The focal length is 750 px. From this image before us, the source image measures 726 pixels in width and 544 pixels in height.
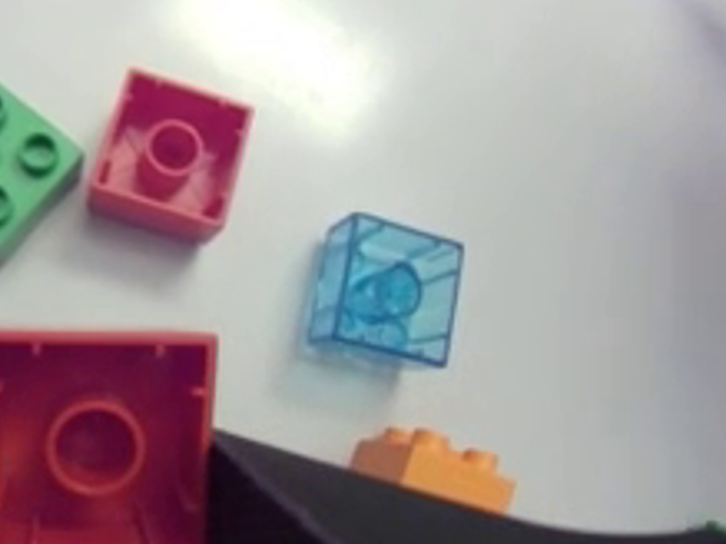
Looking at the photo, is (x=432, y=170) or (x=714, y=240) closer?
(x=432, y=170)

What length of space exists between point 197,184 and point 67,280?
40mm

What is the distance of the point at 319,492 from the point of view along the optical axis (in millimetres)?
76

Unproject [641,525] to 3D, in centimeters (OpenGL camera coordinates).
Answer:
(10.0, -8.2, -23.5)

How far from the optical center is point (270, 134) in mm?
201

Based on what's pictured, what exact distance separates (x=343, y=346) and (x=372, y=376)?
0.091 ft

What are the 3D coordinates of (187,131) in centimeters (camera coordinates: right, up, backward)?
(-4.0, 3.3, -16.9)

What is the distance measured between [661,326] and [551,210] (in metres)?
0.06

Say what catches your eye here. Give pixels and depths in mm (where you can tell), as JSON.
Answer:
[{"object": "orange brick", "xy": [432, 469], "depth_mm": 169}, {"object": "red brick", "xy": [97, 446], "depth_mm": 100}, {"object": "clear blue brick", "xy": [386, 290]}]

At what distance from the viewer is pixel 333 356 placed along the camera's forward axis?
0.20 meters

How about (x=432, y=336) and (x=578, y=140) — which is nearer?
(x=432, y=336)

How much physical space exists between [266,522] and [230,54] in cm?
15.4

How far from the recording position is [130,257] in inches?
7.07

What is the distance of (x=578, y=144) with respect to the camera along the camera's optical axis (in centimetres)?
24.6

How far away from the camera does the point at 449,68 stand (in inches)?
9.04

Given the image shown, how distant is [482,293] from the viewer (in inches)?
8.65

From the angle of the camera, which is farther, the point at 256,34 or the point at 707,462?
the point at 707,462

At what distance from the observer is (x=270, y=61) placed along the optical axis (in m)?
0.20
